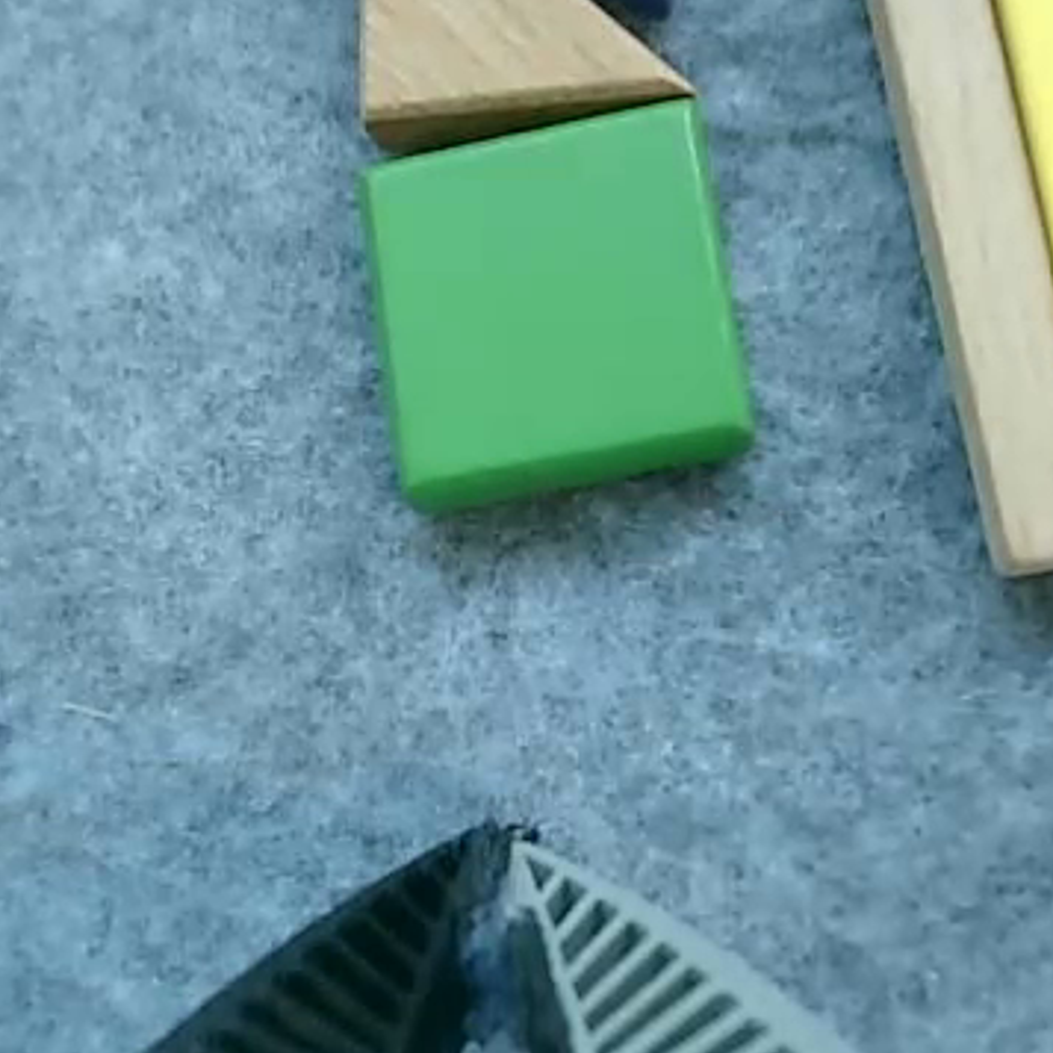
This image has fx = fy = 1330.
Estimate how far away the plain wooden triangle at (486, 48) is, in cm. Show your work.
Actual size: about 2.9 cm
Edges: (361, 48), (650, 48)
Apparent size = 650 - 361 = 289 px
Distance = focal length * actual size / apparent size = 1330 * 2.9 / 289 = 13.3 cm
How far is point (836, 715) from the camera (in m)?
0.13
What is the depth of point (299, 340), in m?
0.14
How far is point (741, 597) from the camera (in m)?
0.13
